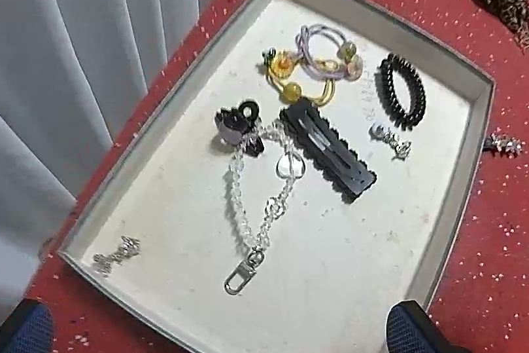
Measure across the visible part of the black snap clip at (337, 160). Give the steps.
Physical span ≈ 8.0 cm
Edges: (289, 105), (364, 191)
Span in the image = √((364 - 289)² + (191 - 105)²) = 114 px
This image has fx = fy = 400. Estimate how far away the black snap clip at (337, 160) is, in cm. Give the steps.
Distance from the camera = focal length · physical span / span in the image = 400 · 8.0 / 114 = 28.1 cm
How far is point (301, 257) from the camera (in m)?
0.256
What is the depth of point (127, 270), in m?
0.253
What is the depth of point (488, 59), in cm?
32.5
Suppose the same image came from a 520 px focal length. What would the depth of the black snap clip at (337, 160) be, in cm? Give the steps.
Distance from the camera = focal length · physical span / span in the image = 520 · 8.0 / 114 = 36.5 cm
